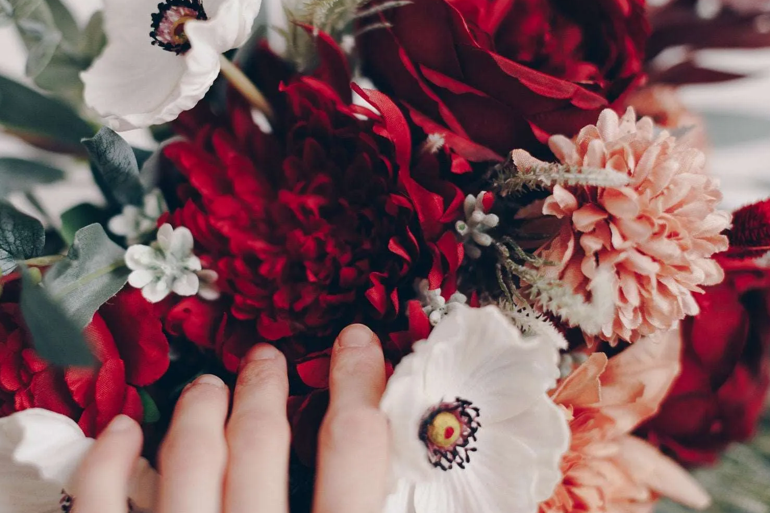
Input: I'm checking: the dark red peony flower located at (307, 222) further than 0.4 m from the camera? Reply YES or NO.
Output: NO
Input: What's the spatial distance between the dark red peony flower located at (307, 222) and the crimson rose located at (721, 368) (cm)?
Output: 18.8 cm
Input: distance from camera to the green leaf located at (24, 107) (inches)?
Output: 11.7 in
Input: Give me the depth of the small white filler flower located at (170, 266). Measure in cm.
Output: 26.5 cm
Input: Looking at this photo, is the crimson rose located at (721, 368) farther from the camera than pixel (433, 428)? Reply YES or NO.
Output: YES
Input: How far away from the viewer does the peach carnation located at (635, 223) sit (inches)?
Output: 9.2 in
